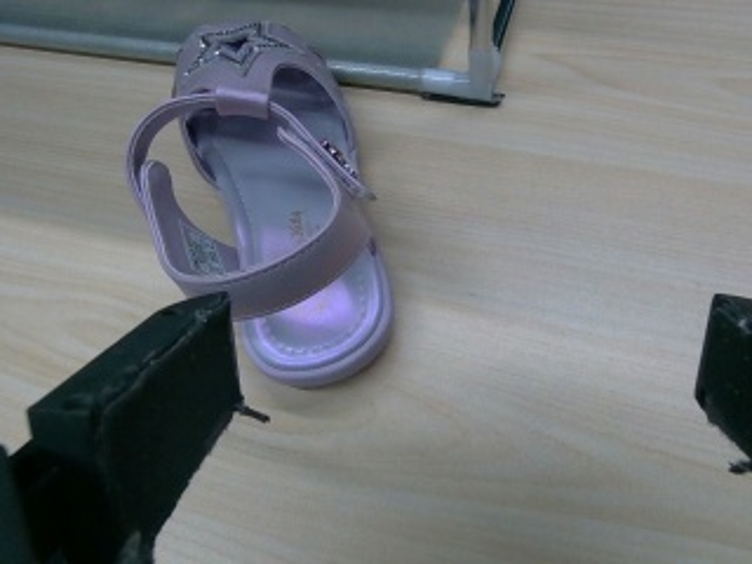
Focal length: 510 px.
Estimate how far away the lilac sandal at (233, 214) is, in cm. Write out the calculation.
Actual size ≈ 6.3 cm
Endpoints: (156, 241), (356, 174)
Size in pixels = √((356 - 156)² + (241 - 174)²) = 211 px
Depth = focal length · actual size / size in pixels = 510 · 6.3 / 211 = 15.2 cm
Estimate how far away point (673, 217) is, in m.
0.204
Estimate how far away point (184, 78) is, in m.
0.204
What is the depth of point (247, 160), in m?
0.215
